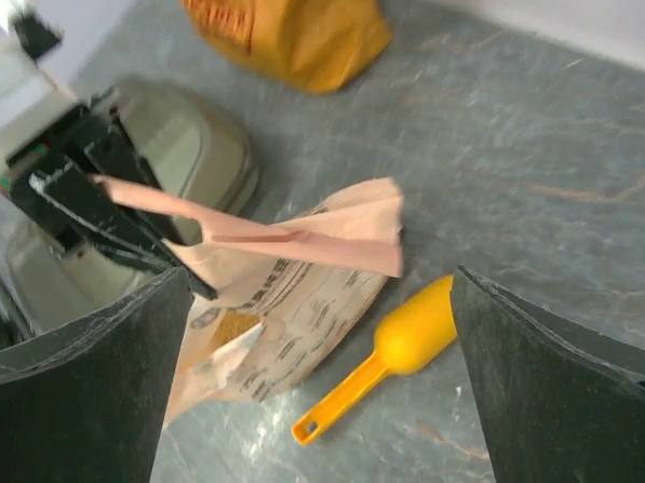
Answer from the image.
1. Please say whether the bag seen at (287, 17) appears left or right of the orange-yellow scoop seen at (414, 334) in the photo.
Left
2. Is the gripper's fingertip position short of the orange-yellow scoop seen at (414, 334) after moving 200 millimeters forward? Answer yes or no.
No
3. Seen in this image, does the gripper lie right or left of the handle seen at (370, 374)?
Left
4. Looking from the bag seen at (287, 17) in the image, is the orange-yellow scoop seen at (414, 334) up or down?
Down
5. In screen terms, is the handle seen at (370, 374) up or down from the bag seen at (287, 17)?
Down
